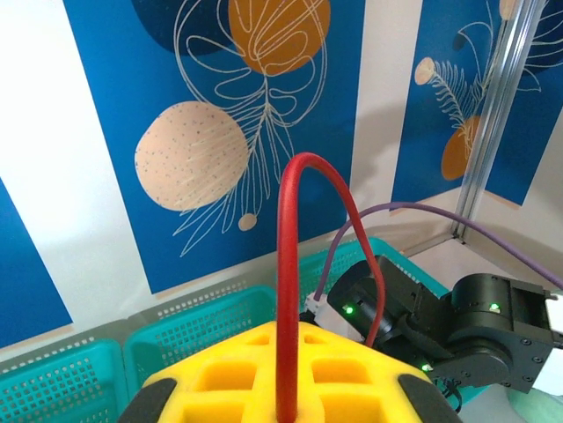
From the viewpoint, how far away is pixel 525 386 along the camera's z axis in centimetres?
26.1

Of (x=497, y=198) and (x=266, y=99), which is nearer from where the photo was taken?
(x=266, y=99)

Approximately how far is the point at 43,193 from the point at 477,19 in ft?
2.63

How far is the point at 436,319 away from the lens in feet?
1.00

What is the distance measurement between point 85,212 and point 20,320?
0.20 meters

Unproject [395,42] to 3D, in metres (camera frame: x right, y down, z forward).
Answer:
(0.198, -0.293, 0.599)

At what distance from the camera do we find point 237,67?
49.0 cm

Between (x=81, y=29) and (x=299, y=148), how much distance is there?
0.35 metres

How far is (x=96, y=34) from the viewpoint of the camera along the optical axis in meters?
0.40

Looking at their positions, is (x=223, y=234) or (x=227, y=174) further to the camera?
(x=223, y=234)

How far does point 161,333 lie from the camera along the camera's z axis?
0.57 m

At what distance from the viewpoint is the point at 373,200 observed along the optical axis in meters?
0.76

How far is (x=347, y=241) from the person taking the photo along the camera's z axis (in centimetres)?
75.6

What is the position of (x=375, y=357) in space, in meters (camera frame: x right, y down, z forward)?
(0.020, 0.031, 0.072)

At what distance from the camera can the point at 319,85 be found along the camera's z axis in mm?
568

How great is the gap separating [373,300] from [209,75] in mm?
364

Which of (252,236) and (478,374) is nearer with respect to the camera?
(478,374)

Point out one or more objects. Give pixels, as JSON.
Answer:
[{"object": "red cable", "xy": [288, 265]}]
